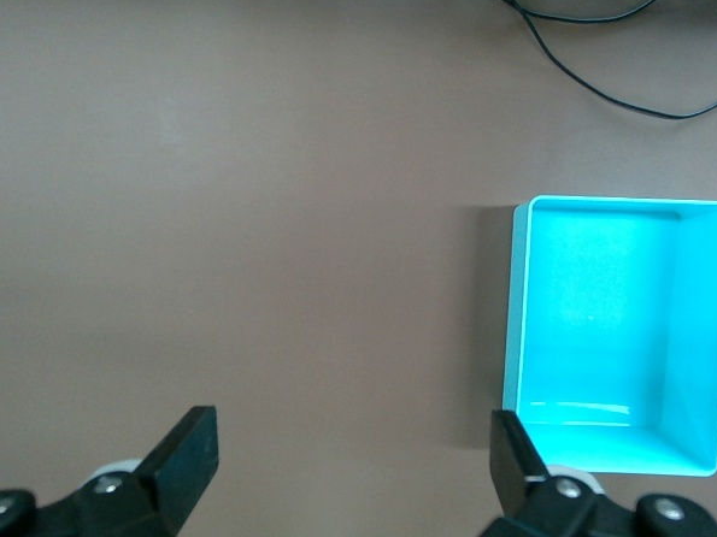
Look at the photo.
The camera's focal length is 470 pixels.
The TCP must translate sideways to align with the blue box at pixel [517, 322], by 0.170 m right.
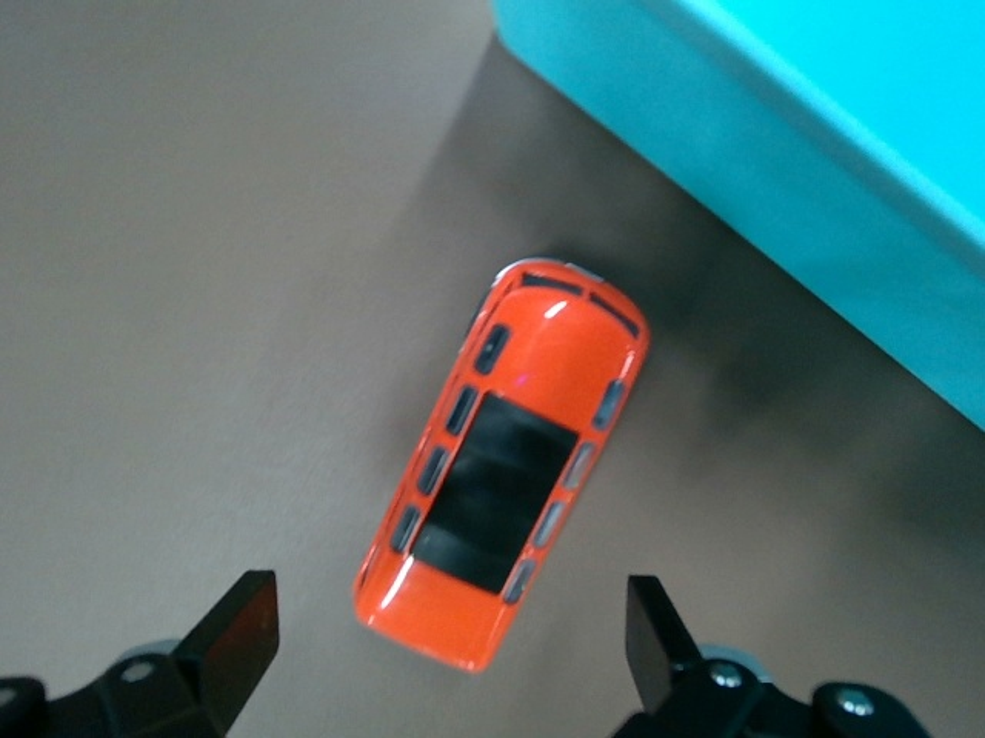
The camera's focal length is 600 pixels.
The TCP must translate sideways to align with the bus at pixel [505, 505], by 0.013 m right.
